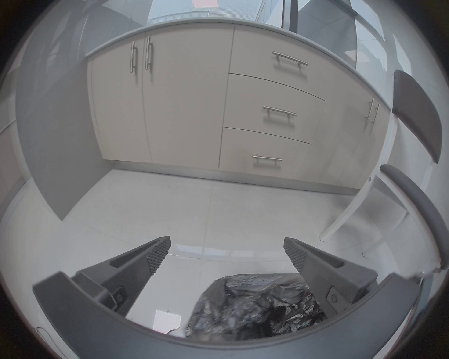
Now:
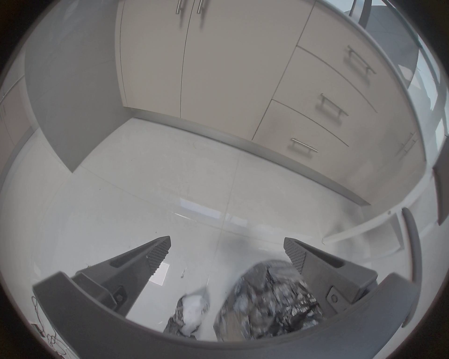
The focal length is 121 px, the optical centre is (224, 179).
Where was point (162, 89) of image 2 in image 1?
[132, 139]
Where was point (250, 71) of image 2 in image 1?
[197, 109]
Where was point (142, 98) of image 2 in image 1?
[118, 150]
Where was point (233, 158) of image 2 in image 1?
[207, 190]
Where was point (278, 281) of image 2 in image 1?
[240, 295]
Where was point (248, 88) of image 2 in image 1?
[200, 124]
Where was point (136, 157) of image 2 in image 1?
[117, 203]
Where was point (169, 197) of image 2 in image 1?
[148, 236]
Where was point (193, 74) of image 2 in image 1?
[154, 123]
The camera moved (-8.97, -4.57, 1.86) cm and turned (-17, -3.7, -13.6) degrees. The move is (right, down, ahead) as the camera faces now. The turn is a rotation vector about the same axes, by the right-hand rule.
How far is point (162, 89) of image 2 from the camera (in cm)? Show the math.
In image 1: (132, 139)
Lens distortion: too large to triangulate
Estimated depth ≈ 44.4 cm
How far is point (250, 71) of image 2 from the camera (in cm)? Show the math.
In image 1: (197, 109)
Lens distortion: too large to triangulate
Estimated depth ≈ 33.9 cm
